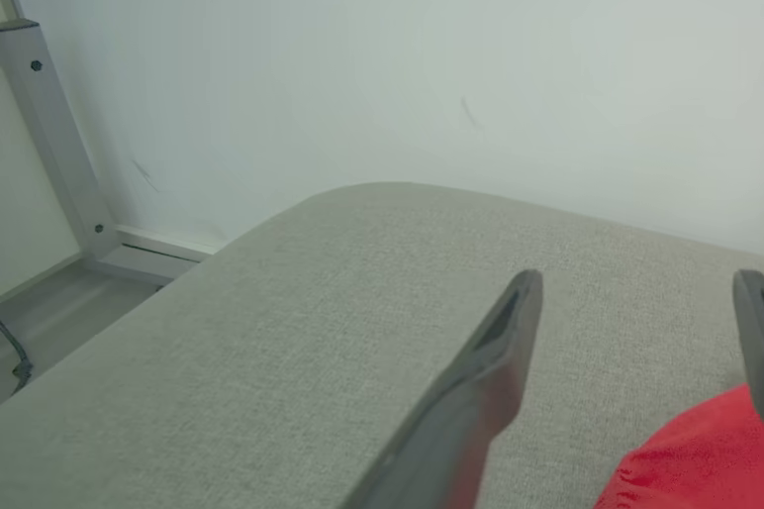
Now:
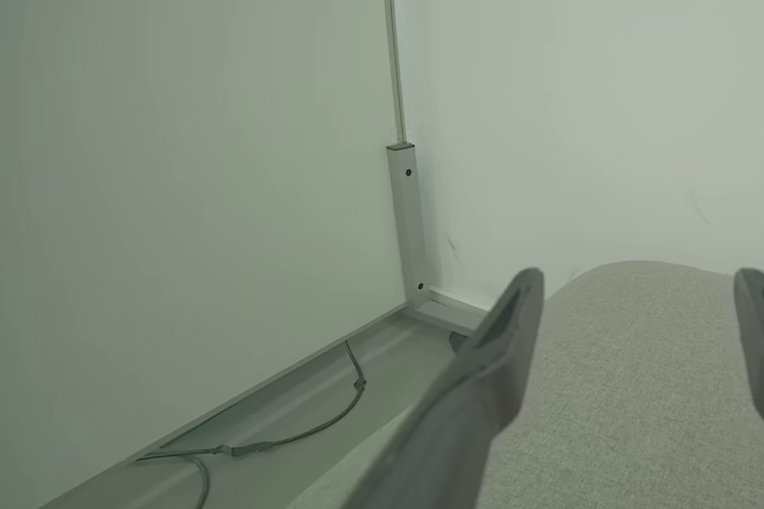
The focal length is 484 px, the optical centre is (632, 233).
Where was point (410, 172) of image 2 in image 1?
[39, 66]
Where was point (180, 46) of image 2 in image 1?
out of view
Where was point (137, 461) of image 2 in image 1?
out of view
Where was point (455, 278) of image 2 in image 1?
[158, 214]
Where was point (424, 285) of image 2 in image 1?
[104, 226]
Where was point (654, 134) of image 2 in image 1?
[400, 12]
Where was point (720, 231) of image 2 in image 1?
[498, 141]
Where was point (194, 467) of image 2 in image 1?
out of view
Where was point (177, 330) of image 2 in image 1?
out of view
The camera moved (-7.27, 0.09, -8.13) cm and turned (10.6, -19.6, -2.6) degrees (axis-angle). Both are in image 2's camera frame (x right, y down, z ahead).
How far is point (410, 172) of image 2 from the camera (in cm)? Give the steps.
Match in image 1: (39, 66)
Lens distortion: too large to triangulate
Estimated depth: about 75.5 cm
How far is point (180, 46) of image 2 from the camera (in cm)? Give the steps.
Match in image 1: out of view, so can't triangulate
Estimated depth: about 47.2 cm
